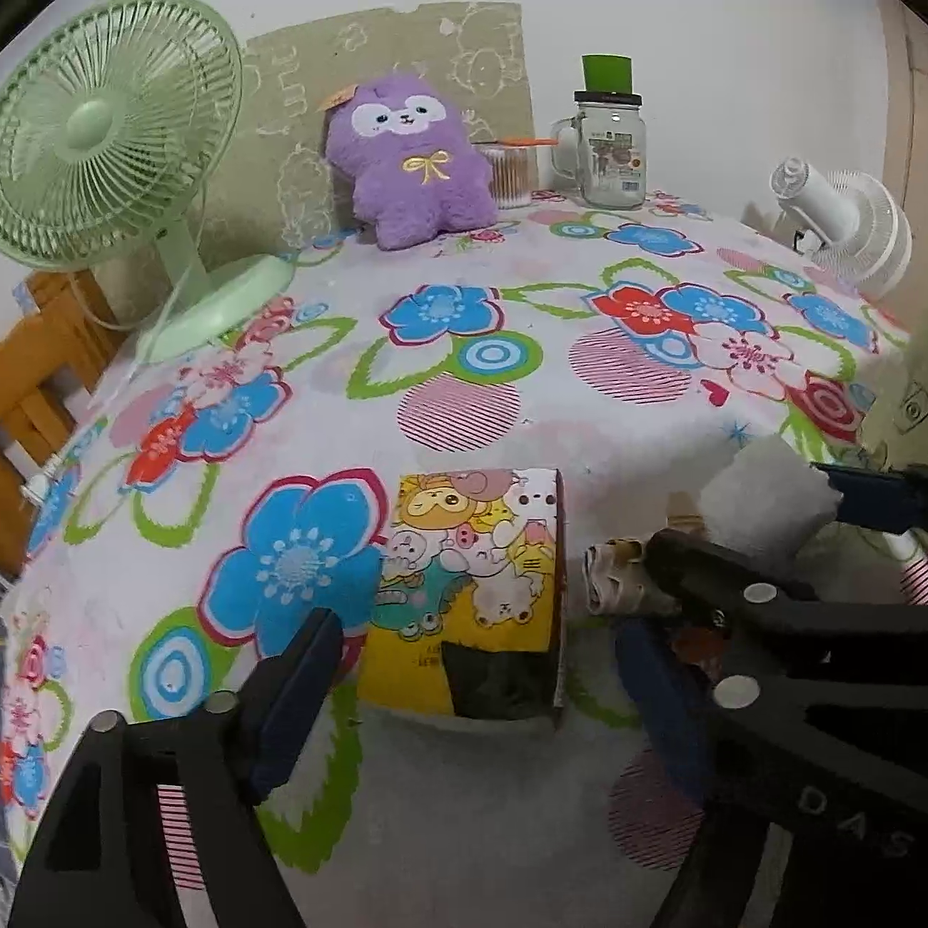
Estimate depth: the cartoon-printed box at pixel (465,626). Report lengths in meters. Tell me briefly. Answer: Roughly 0.106m.
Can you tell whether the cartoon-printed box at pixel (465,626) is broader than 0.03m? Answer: yes
